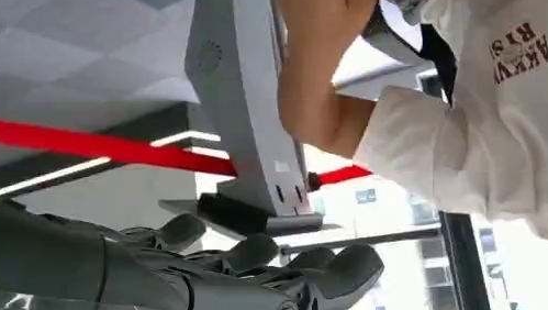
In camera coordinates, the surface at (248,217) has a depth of 1070 millimeters.
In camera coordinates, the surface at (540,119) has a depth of 587 millimeters.
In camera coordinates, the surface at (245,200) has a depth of 1109 millimeters.
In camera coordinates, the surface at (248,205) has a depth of 1099 millimeters.
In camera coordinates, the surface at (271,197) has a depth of 1073 millimeters.
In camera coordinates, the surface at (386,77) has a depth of 2614 millimeters.
